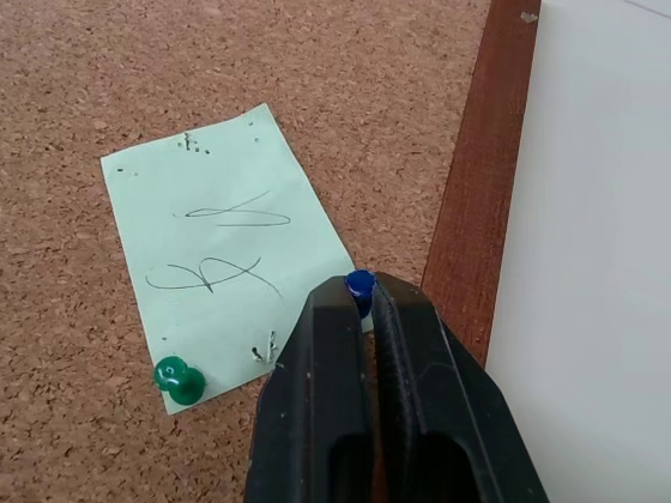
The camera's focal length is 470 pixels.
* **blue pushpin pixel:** (360,283)
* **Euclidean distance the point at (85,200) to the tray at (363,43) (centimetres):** No tray in this image
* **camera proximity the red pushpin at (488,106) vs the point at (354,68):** Red pushpin not found
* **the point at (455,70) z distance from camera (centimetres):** 16.2
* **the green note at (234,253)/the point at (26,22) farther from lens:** point at (26,22)
